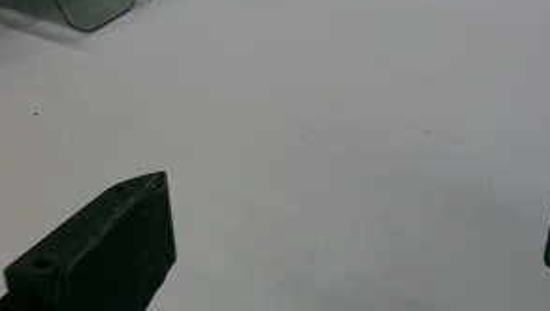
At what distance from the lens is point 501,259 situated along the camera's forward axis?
135 millimetres

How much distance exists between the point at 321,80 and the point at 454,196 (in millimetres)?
102

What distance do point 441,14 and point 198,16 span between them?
0.171m

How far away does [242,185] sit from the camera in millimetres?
180

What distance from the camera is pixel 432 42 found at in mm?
237

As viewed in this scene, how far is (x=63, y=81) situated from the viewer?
0.873 ft

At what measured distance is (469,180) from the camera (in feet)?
0.528

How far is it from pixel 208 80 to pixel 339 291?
0.151 meters

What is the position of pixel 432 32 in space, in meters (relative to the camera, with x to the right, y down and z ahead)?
(0.097, -0.076, 0.244)

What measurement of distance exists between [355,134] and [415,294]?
0.083 meters

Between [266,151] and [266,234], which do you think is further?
[266,151]

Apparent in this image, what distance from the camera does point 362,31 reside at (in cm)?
25.8

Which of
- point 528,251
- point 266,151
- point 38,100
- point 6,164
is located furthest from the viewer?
point 38,100

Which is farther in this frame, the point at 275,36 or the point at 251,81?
the point at 275,36

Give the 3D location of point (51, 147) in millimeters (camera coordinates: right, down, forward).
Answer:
(-112, -4, 220)

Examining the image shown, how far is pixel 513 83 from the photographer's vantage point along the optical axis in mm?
199

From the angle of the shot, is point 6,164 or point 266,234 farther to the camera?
point 6,164

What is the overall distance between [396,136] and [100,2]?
0.240m

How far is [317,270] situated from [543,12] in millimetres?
227

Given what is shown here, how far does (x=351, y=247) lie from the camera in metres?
0.149

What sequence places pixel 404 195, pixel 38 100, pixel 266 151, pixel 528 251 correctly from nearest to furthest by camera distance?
pixel 528 251
pixel 404 195
pixel 266 151
pixel 38 100

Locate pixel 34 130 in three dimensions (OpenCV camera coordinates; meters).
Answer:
(-0.127, -0.013, 0.233)

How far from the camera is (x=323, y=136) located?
19.4 cm
